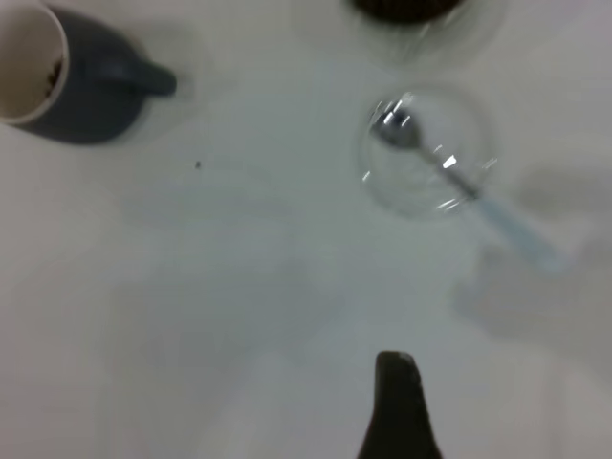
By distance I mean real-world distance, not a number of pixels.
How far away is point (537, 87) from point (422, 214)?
10.2 centimetres

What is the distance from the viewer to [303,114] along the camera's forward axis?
398 millimetres

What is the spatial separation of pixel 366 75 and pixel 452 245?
0.125 m

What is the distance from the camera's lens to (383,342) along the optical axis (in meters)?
0.384

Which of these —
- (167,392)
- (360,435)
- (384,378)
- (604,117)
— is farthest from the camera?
(167,392)

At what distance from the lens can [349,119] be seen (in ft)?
1.276

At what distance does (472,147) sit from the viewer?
0.366 meters

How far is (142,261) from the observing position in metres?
0.437

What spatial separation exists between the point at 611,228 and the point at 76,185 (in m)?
0.372

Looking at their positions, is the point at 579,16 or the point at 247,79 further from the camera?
the point at 247,79

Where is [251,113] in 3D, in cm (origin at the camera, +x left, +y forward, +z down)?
(3.4, 40.9, -8.6)

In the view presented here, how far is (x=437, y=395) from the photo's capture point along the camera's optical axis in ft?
1.227

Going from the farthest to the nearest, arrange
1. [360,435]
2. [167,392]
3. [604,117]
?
[167,392] → [360,435] → [604,117]

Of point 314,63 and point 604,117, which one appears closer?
point 604,117

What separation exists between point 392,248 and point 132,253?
0.642 feet

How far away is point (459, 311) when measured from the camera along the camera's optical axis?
36.9cm

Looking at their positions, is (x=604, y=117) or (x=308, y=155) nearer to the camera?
(x=604, y=117)

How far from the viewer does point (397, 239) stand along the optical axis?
0.380 meters

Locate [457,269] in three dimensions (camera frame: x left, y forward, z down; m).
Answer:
(-0.099, 0.369, 0.022)

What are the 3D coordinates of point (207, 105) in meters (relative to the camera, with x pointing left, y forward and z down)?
(0.067, 0.419, -0.093)

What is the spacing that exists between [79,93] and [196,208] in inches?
4.36

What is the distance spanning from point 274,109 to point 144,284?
162 millimetres

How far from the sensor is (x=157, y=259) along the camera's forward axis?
433 millimetres
